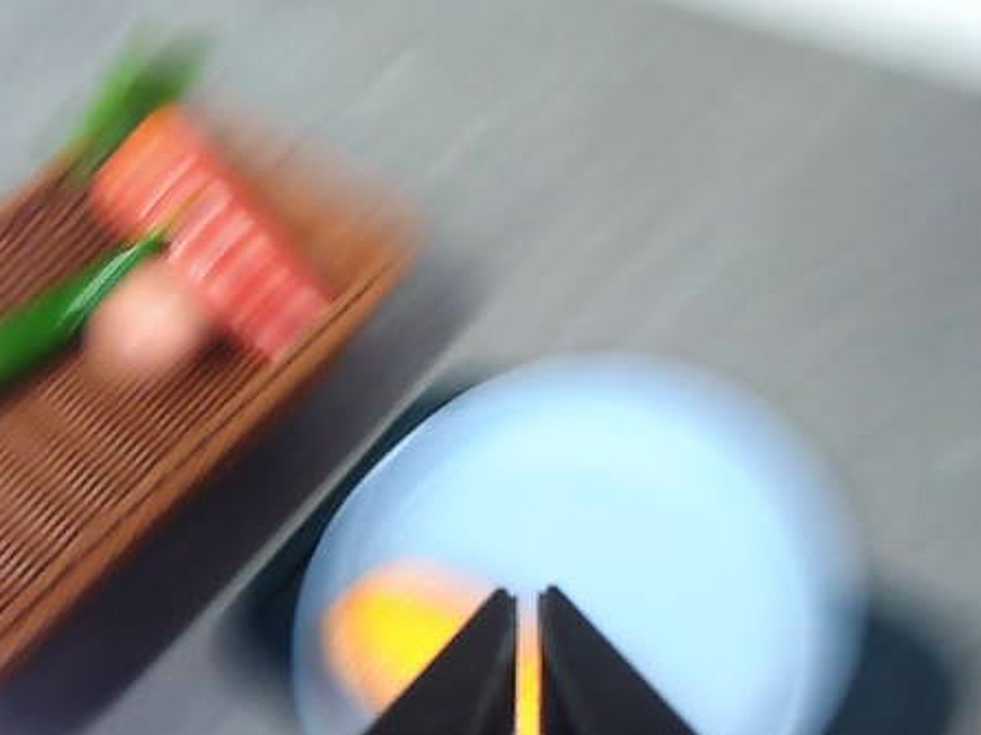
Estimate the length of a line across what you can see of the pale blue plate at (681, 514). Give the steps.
True size: about 23.0 cm
Opposite edges: (314, 550), (862, 580)
Size in the image = sqrt((862 - 314)^2 + (580 - 550)^2) = 549 px
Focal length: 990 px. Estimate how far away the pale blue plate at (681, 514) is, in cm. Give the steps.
Depth = focal length * true size / size in the image = 990 * 23.0 / 549 = 41.5 cm
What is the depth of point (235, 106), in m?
0.633
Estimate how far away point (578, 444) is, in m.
0.453
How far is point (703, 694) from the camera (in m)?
0.380
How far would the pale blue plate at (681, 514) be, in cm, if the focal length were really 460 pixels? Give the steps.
Depth = focal length * true size / size in the image = 460 * 23.0 / 549 = 19.3 cm
